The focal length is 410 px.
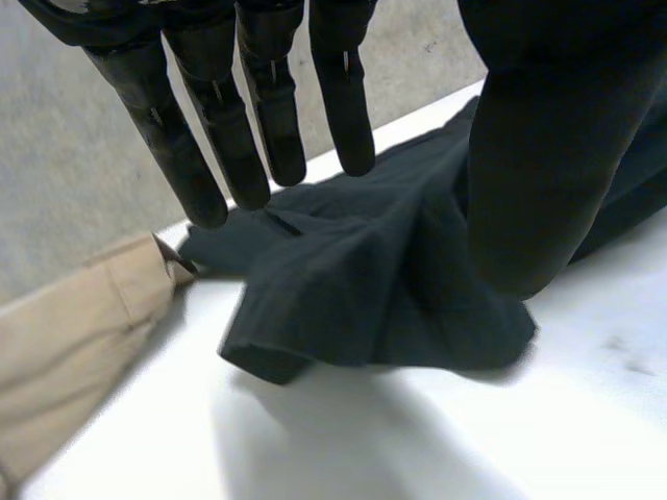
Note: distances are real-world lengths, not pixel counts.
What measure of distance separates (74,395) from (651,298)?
0.345 metres

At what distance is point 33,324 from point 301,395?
0.195m

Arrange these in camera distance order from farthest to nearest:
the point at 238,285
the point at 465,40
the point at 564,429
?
the point at 465,40 → the point at 238,285 → the point at 564,429

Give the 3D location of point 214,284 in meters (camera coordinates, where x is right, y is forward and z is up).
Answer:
(-0.117, 0.398, -0.031)

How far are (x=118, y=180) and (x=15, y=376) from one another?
48.8 cm

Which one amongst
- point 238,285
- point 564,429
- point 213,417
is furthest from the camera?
point 238,285

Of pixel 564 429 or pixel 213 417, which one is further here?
pixel 213 417

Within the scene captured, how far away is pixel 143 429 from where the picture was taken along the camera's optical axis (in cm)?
24.3

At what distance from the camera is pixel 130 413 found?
26.2cm

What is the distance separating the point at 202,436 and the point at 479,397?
146mm

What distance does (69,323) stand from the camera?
0.919 feet

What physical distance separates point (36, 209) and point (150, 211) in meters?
0.164

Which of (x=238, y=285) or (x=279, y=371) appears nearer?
(x=279, y=371)

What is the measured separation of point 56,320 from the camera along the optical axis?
11.00 inches

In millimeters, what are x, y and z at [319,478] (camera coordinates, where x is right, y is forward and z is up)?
(-7, 176, -98)

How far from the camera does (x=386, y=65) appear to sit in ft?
2.667

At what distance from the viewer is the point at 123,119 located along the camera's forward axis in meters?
0.651

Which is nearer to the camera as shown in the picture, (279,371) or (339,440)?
(339,440)

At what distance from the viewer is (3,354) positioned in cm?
25.8

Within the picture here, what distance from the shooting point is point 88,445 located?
0.247 meters

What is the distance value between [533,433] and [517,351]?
0.141ft

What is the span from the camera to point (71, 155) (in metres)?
0.635

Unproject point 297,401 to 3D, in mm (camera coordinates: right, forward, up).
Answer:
(-20, 220, -80)
